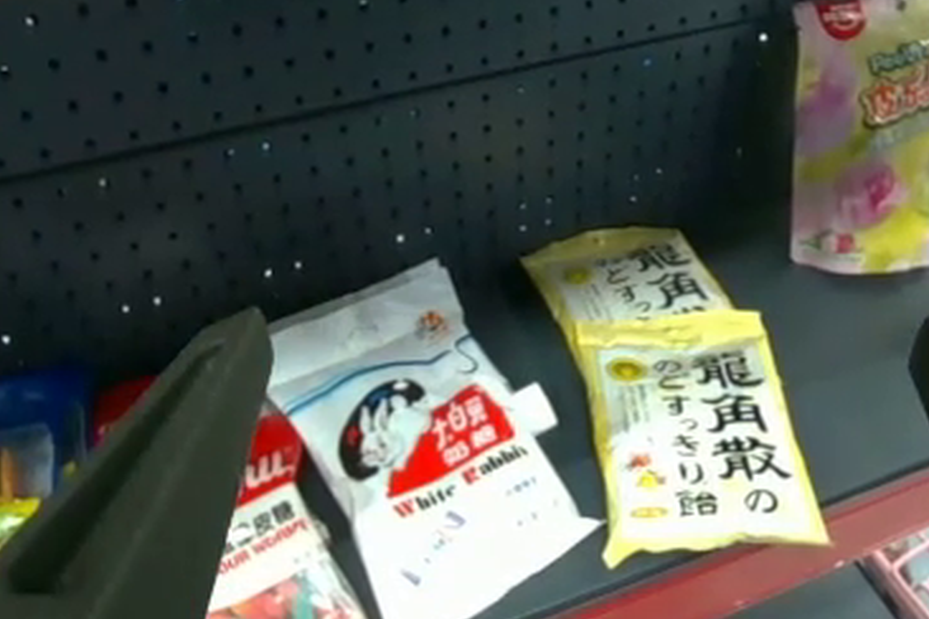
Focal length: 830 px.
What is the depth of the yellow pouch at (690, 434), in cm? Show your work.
True size ≈ 12.3 cm
Endpoints: (598, 447), (789, 422)
Apparent size = √((789 - 598)² + (447 - 422)²) = 193 px
Distance = focal length × true size / apparent size = 830 × 12.3 / 193 = 52.9 cm
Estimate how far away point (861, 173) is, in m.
0.613
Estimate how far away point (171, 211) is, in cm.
52.5
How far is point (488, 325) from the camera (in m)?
0.613
